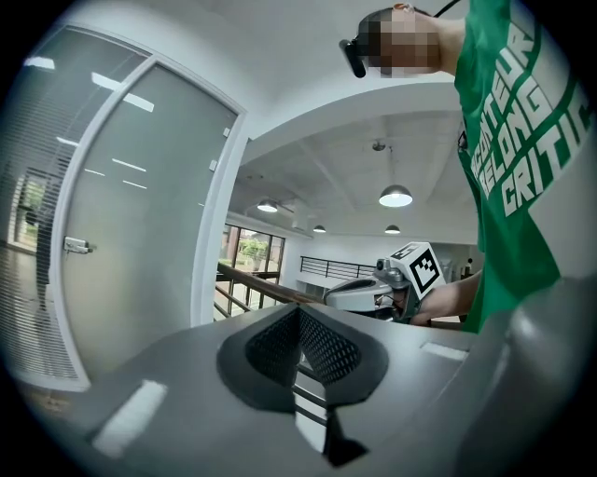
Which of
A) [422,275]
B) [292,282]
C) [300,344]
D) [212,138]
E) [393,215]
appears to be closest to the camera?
[300,344]

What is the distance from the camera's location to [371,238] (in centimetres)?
573.2

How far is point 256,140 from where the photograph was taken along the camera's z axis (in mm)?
1179

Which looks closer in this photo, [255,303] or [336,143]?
[336,143]

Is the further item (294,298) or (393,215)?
(393,215)

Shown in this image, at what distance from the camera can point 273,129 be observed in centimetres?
104.5

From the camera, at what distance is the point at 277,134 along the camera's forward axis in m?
1.099

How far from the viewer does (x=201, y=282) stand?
0.878 metres

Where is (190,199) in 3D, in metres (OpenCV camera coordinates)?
(-0.763, -0.250, 0.838)

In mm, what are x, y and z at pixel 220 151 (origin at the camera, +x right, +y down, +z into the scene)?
(-644, -691, 972)

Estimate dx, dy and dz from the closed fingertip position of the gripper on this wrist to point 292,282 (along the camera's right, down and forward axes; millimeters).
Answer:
(-354, 2427, 6988)

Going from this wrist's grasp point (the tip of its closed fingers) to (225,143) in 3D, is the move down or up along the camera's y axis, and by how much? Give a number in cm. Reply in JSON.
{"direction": "up", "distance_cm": 83.6}

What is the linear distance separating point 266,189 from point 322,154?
2670mm

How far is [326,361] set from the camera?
6.0 cm

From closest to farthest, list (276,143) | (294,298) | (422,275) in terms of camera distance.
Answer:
1. (422,275)
2. (294,298)
3. (276,143)

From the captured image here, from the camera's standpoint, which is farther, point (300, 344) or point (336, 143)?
point (336, 143)

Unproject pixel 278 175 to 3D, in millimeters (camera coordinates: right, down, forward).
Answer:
(-635, -1839, 4126)

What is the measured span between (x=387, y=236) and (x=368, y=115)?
18.761ft

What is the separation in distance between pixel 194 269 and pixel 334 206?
17.528 feet

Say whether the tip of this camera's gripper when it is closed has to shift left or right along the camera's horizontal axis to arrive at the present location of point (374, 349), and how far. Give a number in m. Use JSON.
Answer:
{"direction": "right", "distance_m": 0.022}

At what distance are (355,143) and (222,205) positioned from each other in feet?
9.016

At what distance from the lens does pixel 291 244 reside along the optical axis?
7.131 metres

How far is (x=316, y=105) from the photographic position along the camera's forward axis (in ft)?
2.656

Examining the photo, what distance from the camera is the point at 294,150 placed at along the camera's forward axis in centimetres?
300.5

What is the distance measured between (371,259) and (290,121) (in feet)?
19.499

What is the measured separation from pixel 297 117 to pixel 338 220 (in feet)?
18.753

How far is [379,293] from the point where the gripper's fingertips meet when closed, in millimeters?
156
